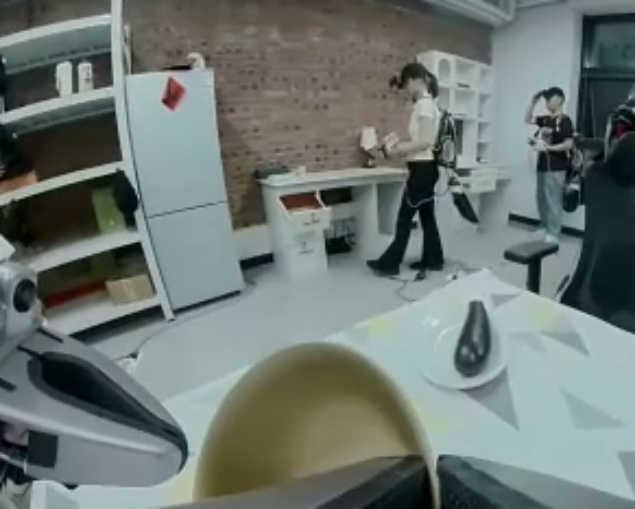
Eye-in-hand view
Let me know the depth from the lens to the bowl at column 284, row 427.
0.5 feet or so.
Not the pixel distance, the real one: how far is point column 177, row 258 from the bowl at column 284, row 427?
It's about 7.7 feet.
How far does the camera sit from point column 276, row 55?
Estimated at 9.1 feet.
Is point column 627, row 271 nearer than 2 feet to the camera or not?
no
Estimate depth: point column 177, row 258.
I'd estimate 7.5 feet.
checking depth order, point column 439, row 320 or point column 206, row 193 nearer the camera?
The nearer one is point column 439, row 320.
